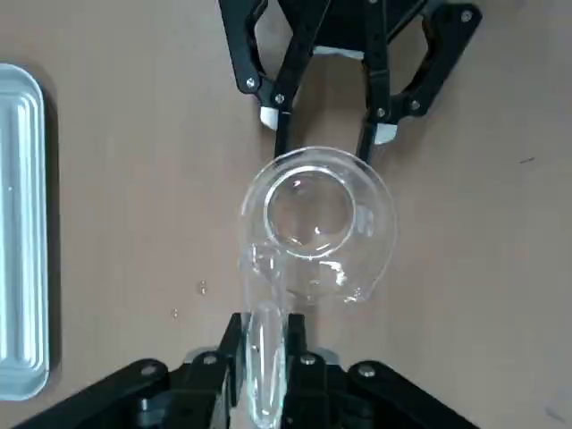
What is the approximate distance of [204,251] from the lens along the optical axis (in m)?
0.272

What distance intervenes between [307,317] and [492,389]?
0.526ft

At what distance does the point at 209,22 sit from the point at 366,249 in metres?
0.207

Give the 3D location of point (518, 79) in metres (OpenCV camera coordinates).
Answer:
(0.171, -0.103, 0.254)

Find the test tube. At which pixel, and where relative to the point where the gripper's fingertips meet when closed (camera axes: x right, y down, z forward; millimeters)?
(264,357), offset (0, 1, -27)

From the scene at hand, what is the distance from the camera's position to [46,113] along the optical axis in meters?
0.264

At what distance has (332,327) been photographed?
0.275 m

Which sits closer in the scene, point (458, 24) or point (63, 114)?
point (458, 24)

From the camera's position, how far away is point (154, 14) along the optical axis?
0.256m

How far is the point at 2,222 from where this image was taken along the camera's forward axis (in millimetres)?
269

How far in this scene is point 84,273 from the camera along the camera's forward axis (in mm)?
276

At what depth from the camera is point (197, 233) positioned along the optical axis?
27.1 centimetres

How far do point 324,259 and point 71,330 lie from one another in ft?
0.704

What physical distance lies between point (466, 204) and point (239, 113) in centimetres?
18.6

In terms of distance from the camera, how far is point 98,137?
0.871 feet

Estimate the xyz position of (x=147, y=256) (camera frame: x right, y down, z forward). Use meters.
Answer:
(-0.111, 0.029, 0.274)

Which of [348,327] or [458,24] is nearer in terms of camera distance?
[458,24]

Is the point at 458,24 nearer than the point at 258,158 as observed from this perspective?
Yes
